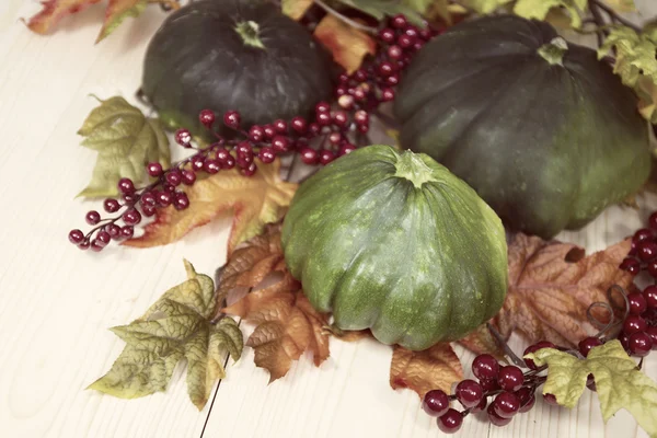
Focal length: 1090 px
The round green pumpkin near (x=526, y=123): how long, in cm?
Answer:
around 15.7 cm
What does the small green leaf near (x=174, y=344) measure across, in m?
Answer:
around 0.077 m
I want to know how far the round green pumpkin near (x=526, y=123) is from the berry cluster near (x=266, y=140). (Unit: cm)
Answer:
around 15.9 cm
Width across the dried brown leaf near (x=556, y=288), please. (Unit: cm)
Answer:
around 9.2 cm
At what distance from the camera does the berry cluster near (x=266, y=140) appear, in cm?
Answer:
around 68.0 cm
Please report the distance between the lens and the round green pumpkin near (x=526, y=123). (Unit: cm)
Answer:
around 64.6 cm
